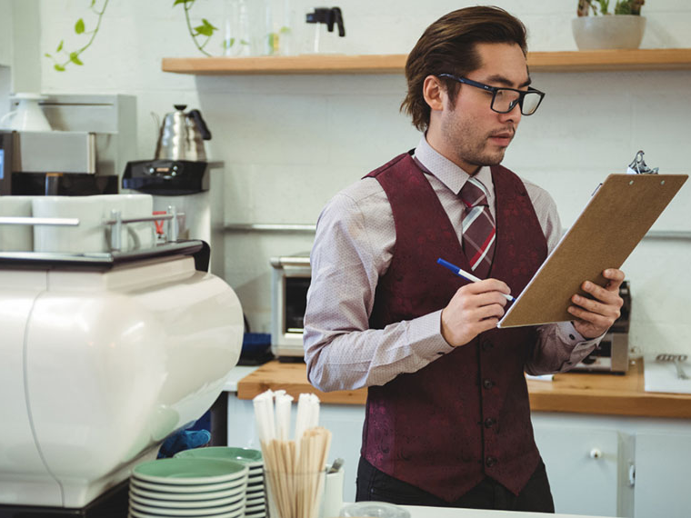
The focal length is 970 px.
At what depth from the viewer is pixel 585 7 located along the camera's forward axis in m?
2.91

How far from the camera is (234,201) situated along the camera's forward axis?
10.8 ft

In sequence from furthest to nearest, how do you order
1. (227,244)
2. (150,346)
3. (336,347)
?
(227,244)
(336,347)
(150,346)

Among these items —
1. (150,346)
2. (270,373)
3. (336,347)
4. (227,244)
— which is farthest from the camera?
(227,244)

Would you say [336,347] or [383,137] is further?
[383,137]

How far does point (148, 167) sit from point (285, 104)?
586 millimetres

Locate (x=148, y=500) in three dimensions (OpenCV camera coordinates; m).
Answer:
(-0.23, 0.28, 1.12)

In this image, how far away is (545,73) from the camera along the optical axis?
3.07 m

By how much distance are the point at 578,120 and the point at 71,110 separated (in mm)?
1623

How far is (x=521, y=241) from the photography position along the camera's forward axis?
1.82 metres

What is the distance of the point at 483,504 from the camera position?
1715mm

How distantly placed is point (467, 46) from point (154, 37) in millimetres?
1786

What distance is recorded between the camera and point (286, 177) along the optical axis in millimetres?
3258

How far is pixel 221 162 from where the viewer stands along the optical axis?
3198 millimetres

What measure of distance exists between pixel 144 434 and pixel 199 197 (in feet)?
6.43

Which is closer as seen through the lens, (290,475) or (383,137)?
(290,475)

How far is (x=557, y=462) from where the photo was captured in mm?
2502

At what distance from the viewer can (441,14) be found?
3.11m

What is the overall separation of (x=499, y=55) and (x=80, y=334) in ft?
3.40

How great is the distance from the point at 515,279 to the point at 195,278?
0.68 metres

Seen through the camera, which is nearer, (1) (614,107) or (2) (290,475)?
(2) (290,475)

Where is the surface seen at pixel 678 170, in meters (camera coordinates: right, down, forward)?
(1.03, -0.27, 3.03)

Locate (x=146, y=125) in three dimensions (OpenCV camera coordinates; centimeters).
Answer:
(-68, -46, 329)
